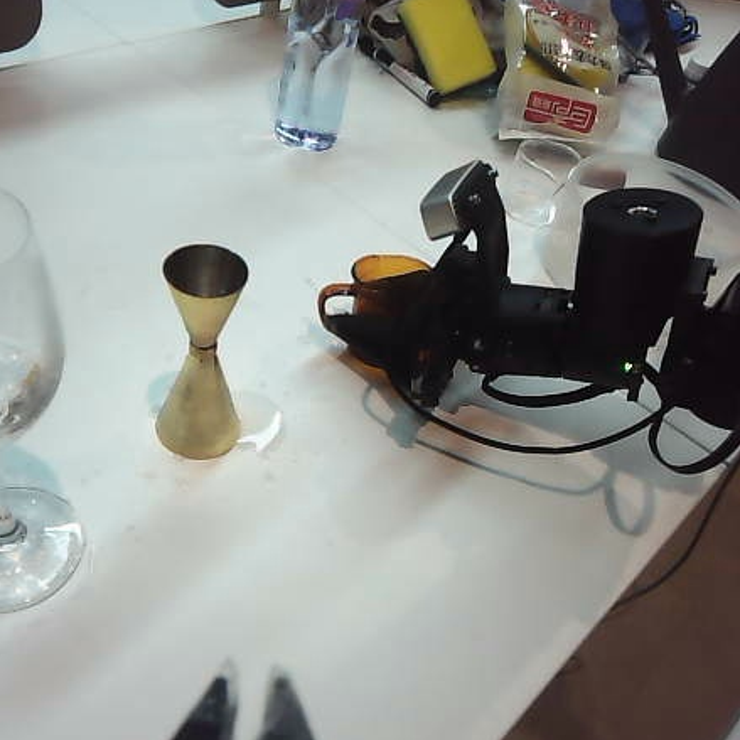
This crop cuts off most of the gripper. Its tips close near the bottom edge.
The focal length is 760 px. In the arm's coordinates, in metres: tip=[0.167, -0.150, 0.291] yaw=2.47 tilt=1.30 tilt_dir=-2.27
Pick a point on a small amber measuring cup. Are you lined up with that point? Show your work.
Small amber measuring cup: at (381, 297)
Where the gripper would land if lowered straight down: below the image
Gap right in the image: about 0.062 m
Gap up in the image: about 0.356 m
Image right, in the arm's axes = (cos(yaw), sin(yaw)) = (cos(2.47), sin(2.47)) = (-0.783, 0.622)
Image up, in the arm's axes = (-sin(yaw), cos(yaw)) = (-0.622, -0.783)
Move = gap right * image right + gap up * image up = 0.062 * (-0.783, 0.622) + 0.356 * (-0.622, -0.783) = (-0.270, -0.240) m
Target = tip + move = (0.167, -0.150) + (-0.270, -0.240) = (-0.103, -0.390) m
Length of the move = sqrt((-0.270)^2 + (-0.240)^2) = 0.361 m
Lined up (within 0.02 m)? 0.361 >= 0.02, so no
